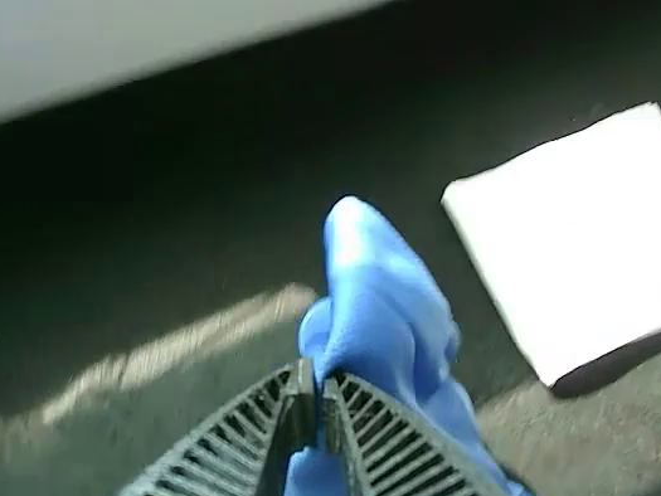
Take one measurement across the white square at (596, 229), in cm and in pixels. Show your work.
True size ≈ 17.7 cm
Endpoints: (552, 141), (657, 350)
Apparent size = sqrt((657 - 552)^2 + (350 - 141)^2) = 234 px
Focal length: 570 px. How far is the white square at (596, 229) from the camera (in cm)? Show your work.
Distance = focal length * true size / apparent size = 570 * 17.7 / 234 = 43.1 cm
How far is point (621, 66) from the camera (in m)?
0.496
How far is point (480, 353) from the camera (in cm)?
36.9
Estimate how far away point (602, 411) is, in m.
0.357
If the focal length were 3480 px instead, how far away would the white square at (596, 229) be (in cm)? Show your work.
Distance = focal length * true size / apparent size = 3480 * 17.7 / 234 = 263.2 cm
